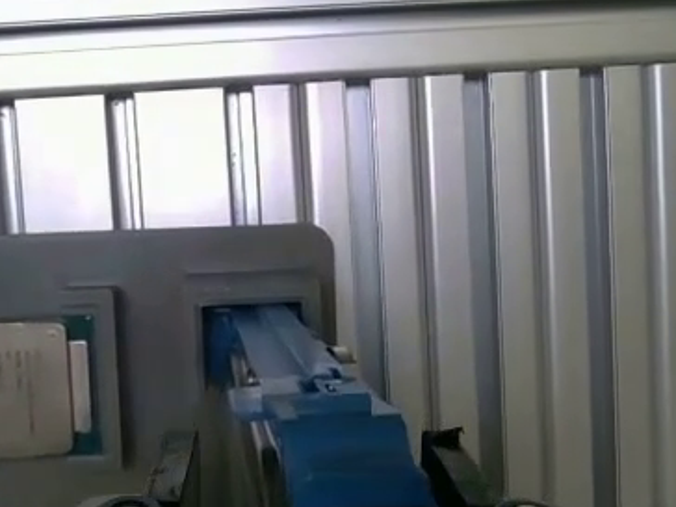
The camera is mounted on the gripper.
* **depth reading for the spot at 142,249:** 23 centimetres
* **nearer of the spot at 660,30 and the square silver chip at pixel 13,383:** the square silver chip at pixel 13,383
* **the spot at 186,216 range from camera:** 24 centimetres
